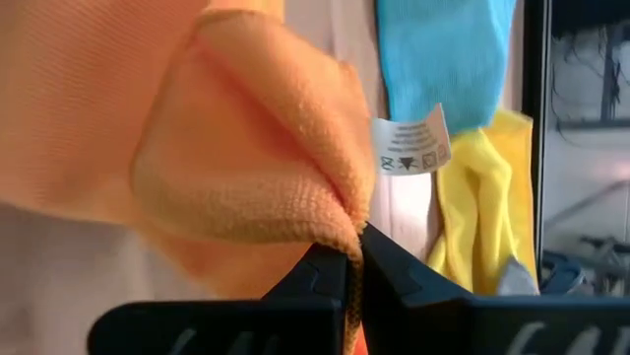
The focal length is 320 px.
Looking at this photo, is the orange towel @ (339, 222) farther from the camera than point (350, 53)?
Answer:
no
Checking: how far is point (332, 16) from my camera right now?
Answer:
roughly 0.21 m
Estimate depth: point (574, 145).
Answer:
roughly 2.71 m
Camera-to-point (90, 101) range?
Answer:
roughly 0.13 m
